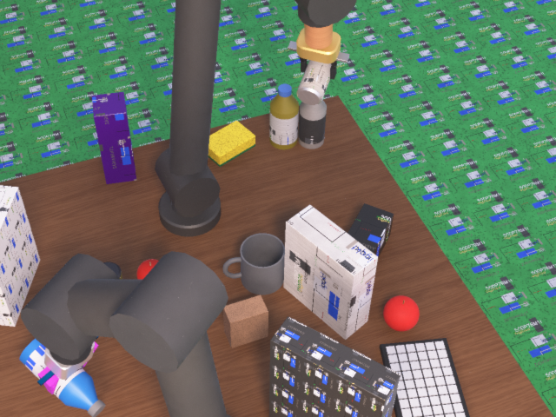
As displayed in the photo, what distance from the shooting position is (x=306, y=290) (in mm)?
1692

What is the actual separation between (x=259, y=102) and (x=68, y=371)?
2.158m

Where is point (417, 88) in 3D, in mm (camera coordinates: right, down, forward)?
(562, -485, 3507)

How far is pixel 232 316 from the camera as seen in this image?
1.607 metres

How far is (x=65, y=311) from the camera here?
1238 millimetres

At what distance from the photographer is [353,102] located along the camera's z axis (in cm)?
344.1

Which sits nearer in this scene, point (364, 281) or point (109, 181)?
point (364, 281)

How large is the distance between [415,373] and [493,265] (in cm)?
138.2

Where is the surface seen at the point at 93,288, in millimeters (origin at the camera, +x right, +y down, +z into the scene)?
(-259, 113, 1219)

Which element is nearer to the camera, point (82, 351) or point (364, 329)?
point (82, 351)

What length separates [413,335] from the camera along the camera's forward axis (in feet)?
5.535

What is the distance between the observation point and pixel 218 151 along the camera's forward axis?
6.457ft

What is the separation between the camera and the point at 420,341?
1.661 m

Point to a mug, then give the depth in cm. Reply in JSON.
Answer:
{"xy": [260, 255], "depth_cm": 178.8}

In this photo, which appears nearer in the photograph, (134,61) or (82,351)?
(82,351)

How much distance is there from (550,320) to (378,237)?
123.8 cm

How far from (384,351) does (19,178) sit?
903 mm

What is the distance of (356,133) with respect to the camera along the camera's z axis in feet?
6.775
